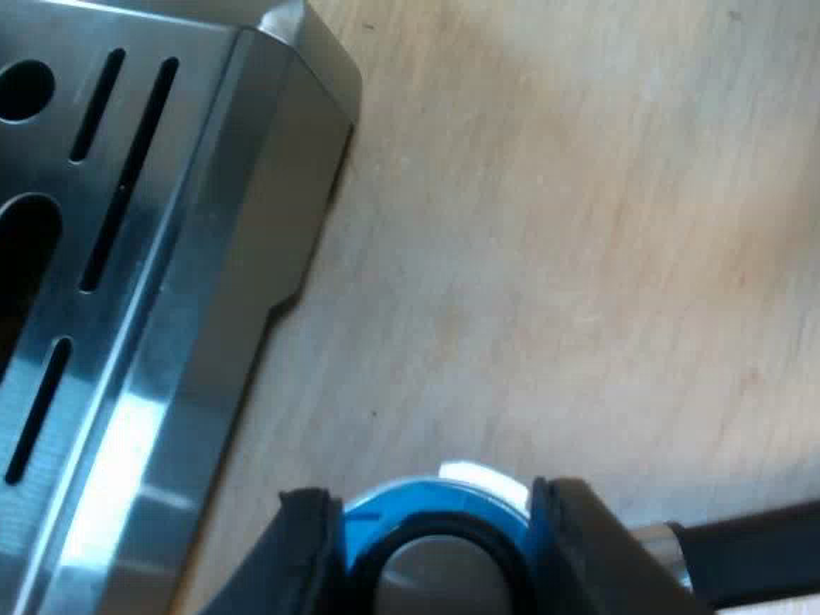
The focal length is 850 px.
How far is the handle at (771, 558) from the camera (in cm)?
19.5
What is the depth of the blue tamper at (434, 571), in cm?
11.2
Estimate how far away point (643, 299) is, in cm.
25.3
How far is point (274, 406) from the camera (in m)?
0.259
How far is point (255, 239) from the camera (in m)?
0.228
